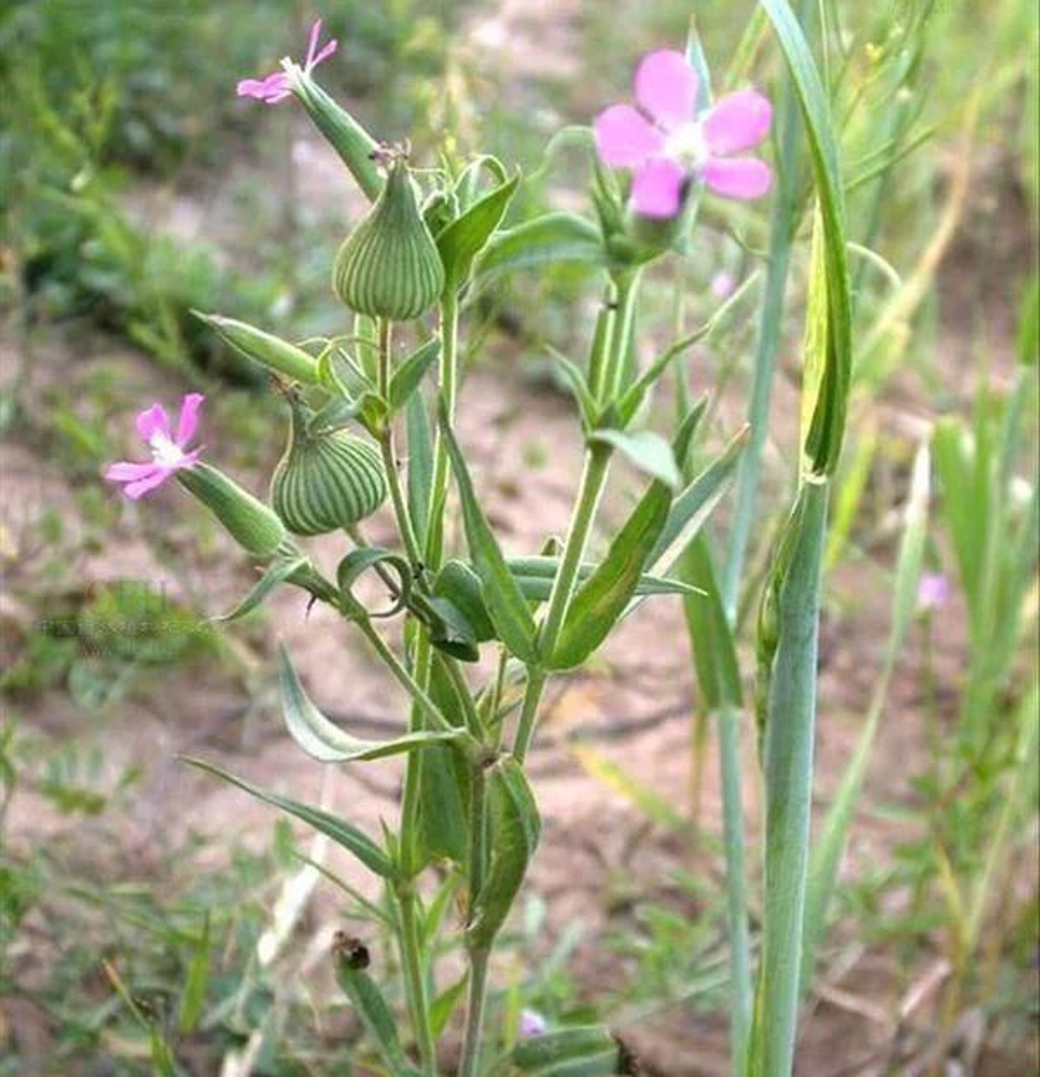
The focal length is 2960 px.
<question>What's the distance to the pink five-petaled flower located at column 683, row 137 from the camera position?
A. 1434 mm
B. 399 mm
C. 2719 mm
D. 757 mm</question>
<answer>B. 399 mm</answer>
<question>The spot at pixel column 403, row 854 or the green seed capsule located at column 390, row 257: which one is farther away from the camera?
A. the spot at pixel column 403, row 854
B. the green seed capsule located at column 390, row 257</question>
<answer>A. the spot at pixel column 403, row 854</answer>
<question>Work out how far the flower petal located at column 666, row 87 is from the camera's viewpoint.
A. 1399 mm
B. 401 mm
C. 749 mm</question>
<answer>B. 401 mm</answer>
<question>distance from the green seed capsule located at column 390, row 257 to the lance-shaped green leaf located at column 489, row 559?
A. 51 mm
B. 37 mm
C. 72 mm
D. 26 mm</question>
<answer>A. 51 mm</answer>
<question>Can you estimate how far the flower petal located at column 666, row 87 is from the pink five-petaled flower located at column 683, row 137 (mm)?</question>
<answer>8 mm.</answer>
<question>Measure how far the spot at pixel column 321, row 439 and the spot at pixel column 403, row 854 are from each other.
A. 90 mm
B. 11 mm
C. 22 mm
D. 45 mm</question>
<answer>A. 90 mm</answer>
